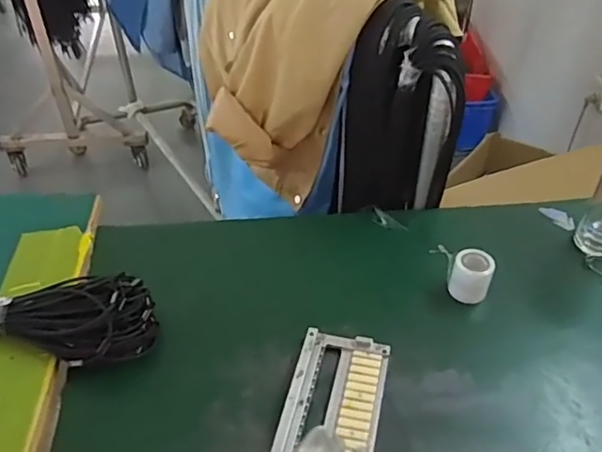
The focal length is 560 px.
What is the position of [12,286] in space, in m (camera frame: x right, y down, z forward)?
(-0.341, 0.076, 0.693)

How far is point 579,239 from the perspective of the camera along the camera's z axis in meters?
0.793

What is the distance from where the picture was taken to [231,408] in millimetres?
588

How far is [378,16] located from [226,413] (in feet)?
1.818

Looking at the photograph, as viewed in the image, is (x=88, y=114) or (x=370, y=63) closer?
(x=370, y=63)

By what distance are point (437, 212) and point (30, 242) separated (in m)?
0.566

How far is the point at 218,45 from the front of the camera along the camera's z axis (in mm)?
975

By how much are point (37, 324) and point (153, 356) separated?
0.126m

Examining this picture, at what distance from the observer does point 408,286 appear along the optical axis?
0.718 m

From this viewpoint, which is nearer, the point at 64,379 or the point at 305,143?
the point at 64,379

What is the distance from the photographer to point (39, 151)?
7.271 ft

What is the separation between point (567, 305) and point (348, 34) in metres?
0.479

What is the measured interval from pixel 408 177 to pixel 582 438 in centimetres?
44.4

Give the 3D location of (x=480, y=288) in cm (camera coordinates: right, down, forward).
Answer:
(23.3, 8.1, 70.0)

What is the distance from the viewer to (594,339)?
65.7cm

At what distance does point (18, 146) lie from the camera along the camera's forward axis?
2127mm

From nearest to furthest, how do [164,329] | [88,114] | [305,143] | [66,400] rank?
[66,400]
[164,329]
[305,143]
[88,114]

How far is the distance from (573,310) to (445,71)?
0.352 metres

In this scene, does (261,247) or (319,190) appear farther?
(319,190)

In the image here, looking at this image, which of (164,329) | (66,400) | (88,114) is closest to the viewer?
(66,400)

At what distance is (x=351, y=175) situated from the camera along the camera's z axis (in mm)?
962

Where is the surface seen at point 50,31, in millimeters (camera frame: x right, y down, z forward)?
(-807, -620, 1977)

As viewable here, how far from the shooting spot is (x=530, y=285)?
74.0cm
